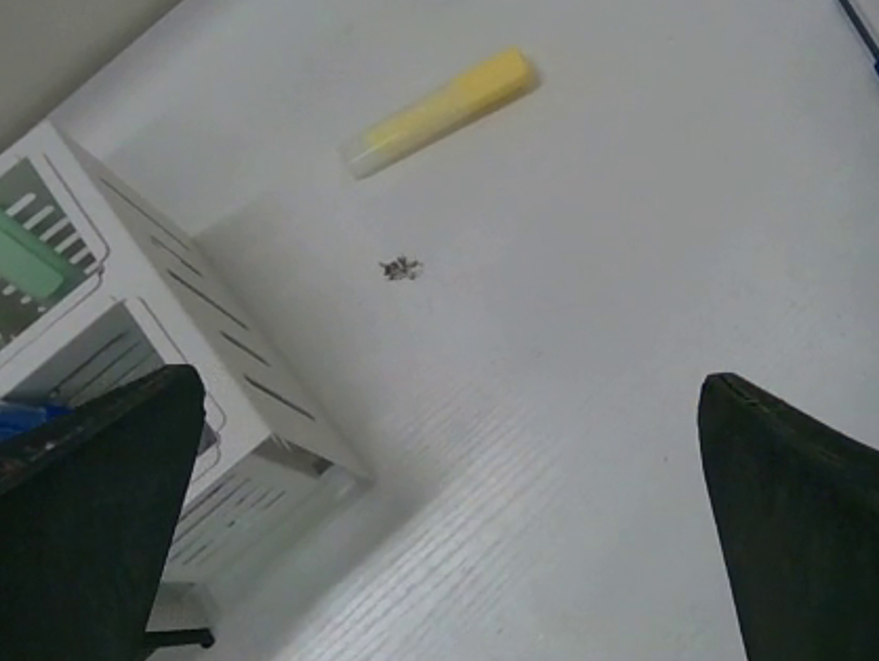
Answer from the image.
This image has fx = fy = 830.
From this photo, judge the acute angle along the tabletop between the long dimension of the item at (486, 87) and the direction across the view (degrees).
24

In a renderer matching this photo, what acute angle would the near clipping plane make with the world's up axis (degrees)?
68

